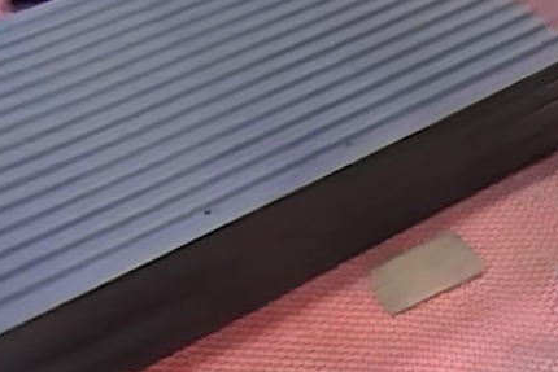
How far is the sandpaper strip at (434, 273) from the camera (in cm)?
53.1
